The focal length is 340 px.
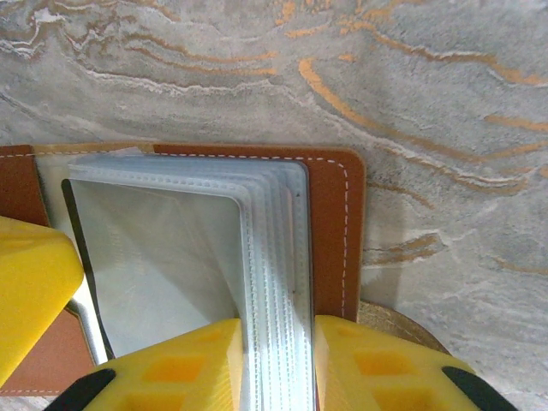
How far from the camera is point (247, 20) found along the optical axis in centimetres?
7.5

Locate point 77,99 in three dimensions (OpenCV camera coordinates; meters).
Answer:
(-0.060, -0.033, 0.101)

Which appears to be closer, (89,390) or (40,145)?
(89,390)

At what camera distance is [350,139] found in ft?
0.25

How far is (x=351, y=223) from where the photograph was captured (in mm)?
81

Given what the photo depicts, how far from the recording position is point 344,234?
3.21 inches

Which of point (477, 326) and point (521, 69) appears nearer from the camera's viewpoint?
point (521, 69)

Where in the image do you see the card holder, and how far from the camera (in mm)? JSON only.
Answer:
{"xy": [330, 213], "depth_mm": 81}

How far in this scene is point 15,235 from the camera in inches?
3.69

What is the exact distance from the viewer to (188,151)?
93mm

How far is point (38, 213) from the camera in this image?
11.7 cm

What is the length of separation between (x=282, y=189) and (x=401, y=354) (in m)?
0.04

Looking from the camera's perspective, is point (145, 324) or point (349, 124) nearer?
point (349, 124)

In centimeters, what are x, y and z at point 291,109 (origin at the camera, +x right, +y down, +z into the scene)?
(0.4, -2.3, 7.9)

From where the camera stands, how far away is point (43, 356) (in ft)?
0.44

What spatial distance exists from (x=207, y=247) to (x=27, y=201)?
0.08 metres

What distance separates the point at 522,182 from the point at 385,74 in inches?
1.39

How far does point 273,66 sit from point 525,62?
4.9 cm
